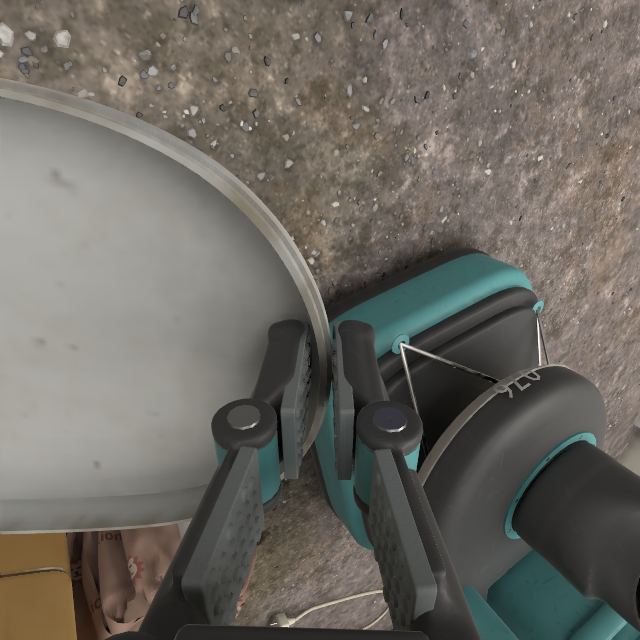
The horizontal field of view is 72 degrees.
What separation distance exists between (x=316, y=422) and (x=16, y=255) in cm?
10.8

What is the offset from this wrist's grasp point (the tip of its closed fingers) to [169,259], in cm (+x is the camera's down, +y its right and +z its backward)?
(-3.6, -4.7, 0.0)

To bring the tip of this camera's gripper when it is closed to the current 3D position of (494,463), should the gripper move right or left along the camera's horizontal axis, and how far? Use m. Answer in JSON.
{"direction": "right", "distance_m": 0.188}

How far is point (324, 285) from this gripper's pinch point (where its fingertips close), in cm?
54.2

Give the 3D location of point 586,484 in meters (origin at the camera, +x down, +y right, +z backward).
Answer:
(0.188, 0.304, -0.501)

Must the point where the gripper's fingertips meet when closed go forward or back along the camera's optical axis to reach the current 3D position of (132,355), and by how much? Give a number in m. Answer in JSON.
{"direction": "forward", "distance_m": 0.019}

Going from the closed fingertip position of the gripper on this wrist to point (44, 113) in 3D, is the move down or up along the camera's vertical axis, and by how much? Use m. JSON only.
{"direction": "up", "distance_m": 0.071}

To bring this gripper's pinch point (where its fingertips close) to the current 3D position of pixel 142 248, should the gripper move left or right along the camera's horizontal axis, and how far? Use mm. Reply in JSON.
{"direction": "left", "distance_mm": 54}

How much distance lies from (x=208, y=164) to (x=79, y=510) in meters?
0.161

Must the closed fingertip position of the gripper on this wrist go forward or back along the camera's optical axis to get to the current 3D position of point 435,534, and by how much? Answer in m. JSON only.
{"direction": "back", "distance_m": 0.052}

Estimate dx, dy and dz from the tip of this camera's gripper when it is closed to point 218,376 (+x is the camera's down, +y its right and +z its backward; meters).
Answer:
(0.003, -0.036, -0.021)

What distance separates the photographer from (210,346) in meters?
0.151

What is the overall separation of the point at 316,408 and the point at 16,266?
0.346ft

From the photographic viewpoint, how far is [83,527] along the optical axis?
7.08 inches

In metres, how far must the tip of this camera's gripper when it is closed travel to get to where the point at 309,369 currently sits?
0.008

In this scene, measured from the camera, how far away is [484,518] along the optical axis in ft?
1.706

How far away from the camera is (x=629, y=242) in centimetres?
111.0

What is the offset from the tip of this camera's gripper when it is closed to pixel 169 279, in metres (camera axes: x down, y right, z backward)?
(-0.030, -0.048, -0.003)

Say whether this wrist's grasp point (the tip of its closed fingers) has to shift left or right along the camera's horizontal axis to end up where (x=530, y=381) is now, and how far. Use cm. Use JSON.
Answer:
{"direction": "right", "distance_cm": 24.1}

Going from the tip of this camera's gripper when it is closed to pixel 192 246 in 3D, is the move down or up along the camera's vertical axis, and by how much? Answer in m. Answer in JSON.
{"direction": "up", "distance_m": 0.040}
